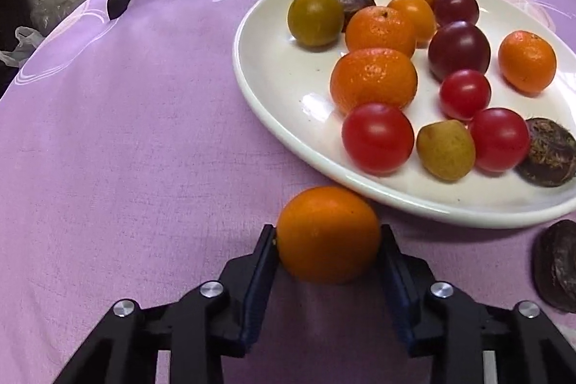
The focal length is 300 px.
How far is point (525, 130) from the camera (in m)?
0.117
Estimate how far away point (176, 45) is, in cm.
20.6
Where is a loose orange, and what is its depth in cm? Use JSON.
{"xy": [328, 233], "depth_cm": 9.7}
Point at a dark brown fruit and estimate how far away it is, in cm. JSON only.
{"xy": [565, 265], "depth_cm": 9.5}
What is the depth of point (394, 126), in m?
0.117
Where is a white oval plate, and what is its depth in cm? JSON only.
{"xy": [278, 67], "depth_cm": 17.3}
